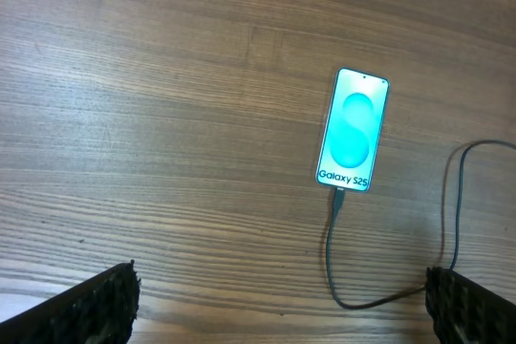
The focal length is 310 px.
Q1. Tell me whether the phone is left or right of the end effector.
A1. right

